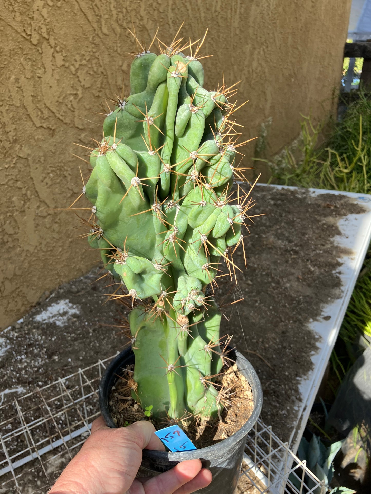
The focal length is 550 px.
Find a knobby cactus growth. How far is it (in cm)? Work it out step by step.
Location: (169, 221)
Edge pixels: (175, 417), (178, 31)
Size in the image = √((178 - 175)² + (417 - 31)²) = 386 px
Real size ≈ 35.5 cm
Distance = focal length × real size / size in the image = 550 × 35.5 / 386 = 50.6 cm
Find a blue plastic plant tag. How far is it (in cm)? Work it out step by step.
Location: (175, 439)
Edge pixels: (156, 431), (196, 449)
Size in the image = √((196 - 156)² + (449 - 431)²) = 44 px
Real size ≈ 4.2 cm
Distance = focal length × real size / size in the image = 550 × 4.2 / 44 = 52.5 cm
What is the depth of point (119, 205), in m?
0.485
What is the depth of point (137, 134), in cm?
51.2
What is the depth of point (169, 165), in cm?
49.8
